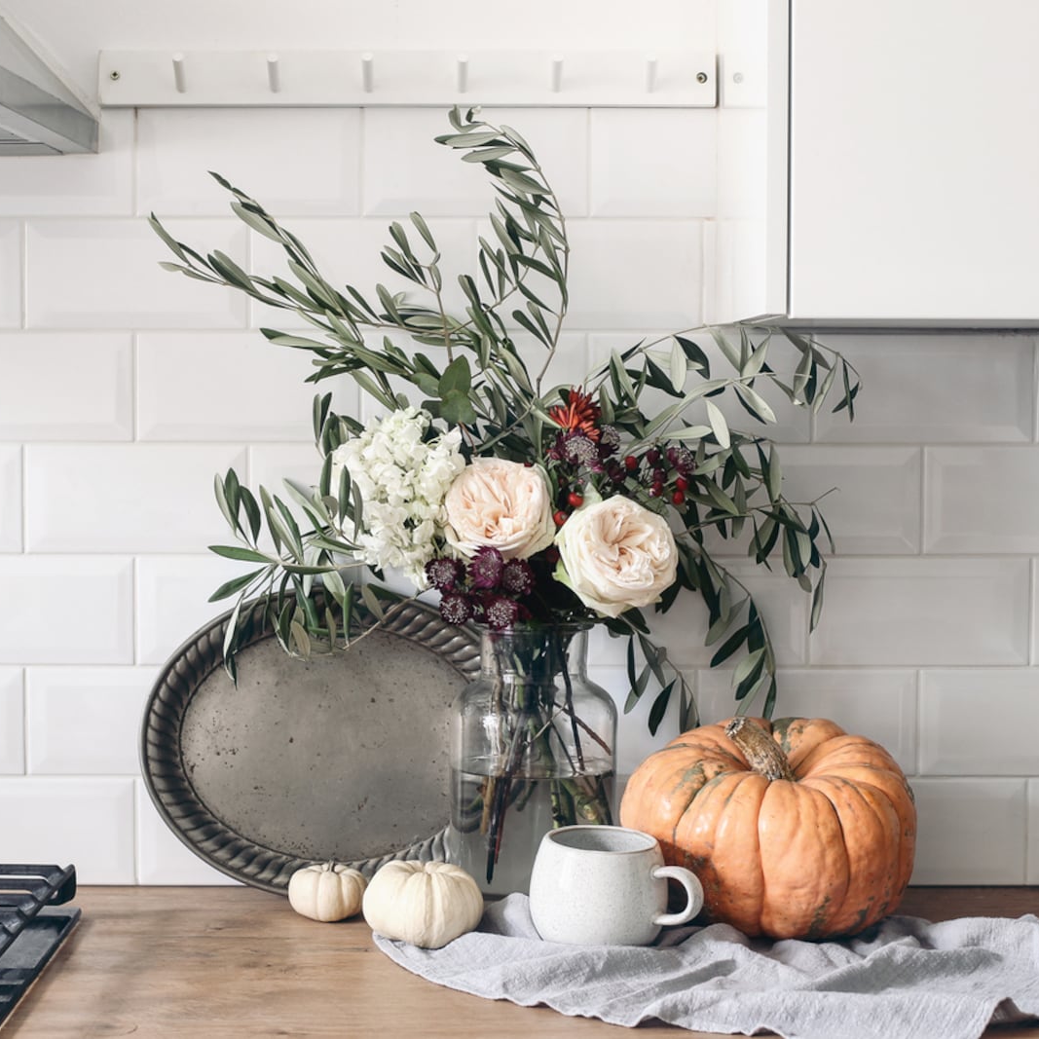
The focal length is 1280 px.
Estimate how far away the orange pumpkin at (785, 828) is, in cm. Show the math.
Edge pixels: (618, 820), (916, 820)
Real size ~ 24.5 cm
Apparent size = 916 - 618 = 298 px
Distance from the camera = focal length * real size / apparent size = 1280 * 24.5 / 298 = 105.2 cm
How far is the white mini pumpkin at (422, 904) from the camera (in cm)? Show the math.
Edge pixels: (362, 904), (483, 904)
Real size ~ 10.1 cm
Apparent size = 483 - 362 = 121 px
Distance from the camera = focal length * real size / apparent size = 1280 * 10.1 / 121 = 106.8 cm
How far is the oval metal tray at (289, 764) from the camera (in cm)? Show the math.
Edge pixels: (140, 745), (450, 745)
Real size ~ 31.2 cm
Apparent size = 450 - 140 = 310 px
Distance from the camera = focal length * real size / apparent size = 1280 * 31.2 / 310 = 128.8 cm
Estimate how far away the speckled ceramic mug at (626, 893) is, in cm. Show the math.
Edge pixels: (528, 891), (703, 891)
Real size ~ 13.9 cm
Apparent size = 703 - 528 = 175 px
Distance from the camera = focal length * real size / apparent size = 1280 * 13.9 / 175 = 101.7 cm
